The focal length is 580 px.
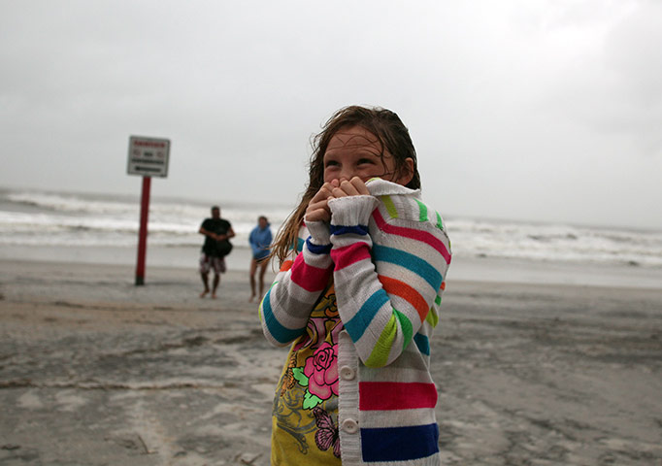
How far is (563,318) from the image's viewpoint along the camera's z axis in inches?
364

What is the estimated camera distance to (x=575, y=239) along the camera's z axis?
41719 millimetres

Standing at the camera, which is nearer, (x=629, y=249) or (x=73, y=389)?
(x=73, y=389)

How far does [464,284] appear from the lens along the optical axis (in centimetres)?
1416

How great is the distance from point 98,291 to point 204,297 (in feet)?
5.81

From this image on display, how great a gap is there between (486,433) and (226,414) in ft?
5.76

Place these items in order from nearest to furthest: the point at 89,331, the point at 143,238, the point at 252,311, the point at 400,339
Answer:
the point at 400,339, the point at 89,331, the point at 252,311, the point at 143,238

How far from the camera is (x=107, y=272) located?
13.2 metres

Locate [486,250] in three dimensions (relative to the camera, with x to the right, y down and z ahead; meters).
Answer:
(7.96, 0.92, 29.70)

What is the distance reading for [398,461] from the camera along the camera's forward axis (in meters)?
1.45

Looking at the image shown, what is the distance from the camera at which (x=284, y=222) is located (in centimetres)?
199

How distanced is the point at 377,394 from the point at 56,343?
5214mm

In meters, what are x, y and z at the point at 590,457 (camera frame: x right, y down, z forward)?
(1.55, 1.35, 3.48)

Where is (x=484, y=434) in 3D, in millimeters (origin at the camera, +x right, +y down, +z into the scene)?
(1009, 1321, 3816)

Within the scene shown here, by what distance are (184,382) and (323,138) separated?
11.2ft

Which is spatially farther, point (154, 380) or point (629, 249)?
point (629, 249)

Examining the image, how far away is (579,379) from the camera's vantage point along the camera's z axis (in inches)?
209

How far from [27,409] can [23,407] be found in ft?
0.17

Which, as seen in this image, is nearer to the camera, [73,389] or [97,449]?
[97,449]

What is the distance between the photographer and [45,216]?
3192 centimetres

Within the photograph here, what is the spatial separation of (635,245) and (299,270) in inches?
1770

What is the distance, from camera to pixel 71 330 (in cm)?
643

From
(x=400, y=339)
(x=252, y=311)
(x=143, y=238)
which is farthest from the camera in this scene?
(x=143, y=238)
